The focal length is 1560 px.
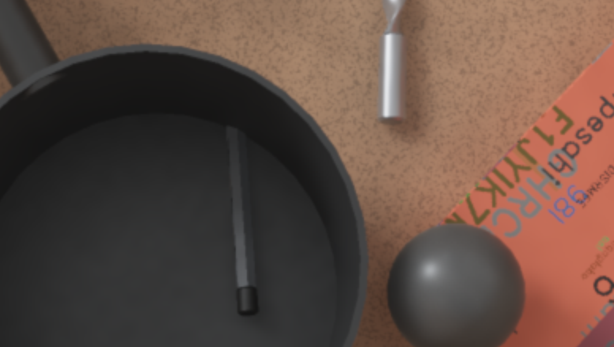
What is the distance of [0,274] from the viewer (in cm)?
67.7

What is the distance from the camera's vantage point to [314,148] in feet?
2.038

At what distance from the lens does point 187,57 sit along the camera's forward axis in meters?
0.610

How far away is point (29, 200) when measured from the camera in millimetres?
684

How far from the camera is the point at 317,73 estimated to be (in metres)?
0.706

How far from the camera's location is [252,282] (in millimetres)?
671

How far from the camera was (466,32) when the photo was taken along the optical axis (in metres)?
0.714
